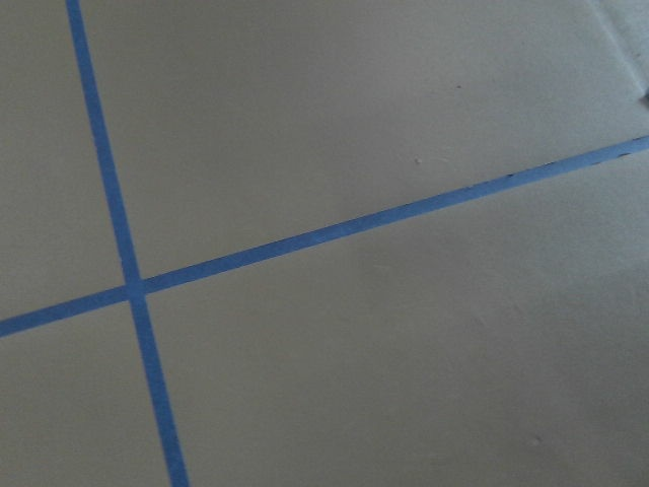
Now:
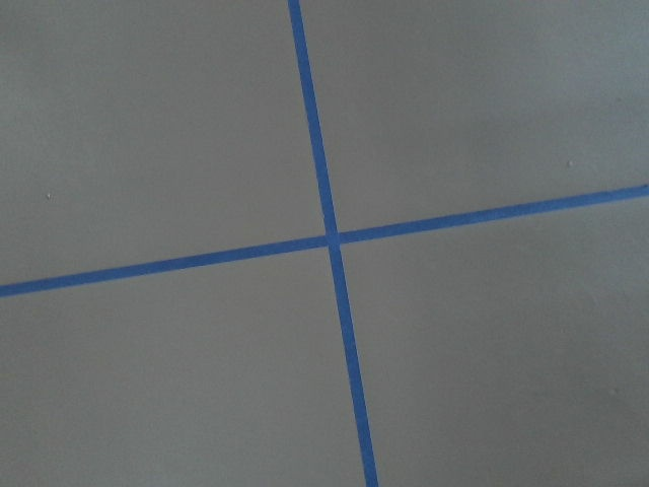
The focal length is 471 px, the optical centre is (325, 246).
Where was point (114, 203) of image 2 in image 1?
out of view
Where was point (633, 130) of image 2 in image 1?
[482, 117]
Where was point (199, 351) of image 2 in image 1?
out of view
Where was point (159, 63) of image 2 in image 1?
out of view
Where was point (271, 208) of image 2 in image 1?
[49, 261]
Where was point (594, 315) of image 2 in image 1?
[484, 337]
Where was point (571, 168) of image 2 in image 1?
[421, 167]
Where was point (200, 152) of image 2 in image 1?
out of view
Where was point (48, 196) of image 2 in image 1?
out of view
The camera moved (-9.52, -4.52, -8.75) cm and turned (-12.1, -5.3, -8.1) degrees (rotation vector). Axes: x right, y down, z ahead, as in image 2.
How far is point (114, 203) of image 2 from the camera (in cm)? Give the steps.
In image 1: out of view, so can't triangulate
Depth by eye ≈ 39.1 cm
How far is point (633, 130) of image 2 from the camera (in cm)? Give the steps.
In image 1: (482, 117)
Lens distortion: small
Corrected for the turn = (482, 117) rotated by (12.1, 5.3, 8.1) degrees = (574, 25)
Parallax in y = 25 - 130 = -105 px
Pixels from centre = 25 - 246 = -221 px
Depth = (focal length · move down - pixels from centre · move ahead) / parallax = (471 · (-4.52) - (-221) · (-8.75)) / (-105) = (-2128.92 - 1933.75) / (-105) = -4062.67 / (-105) = 38.7 cm
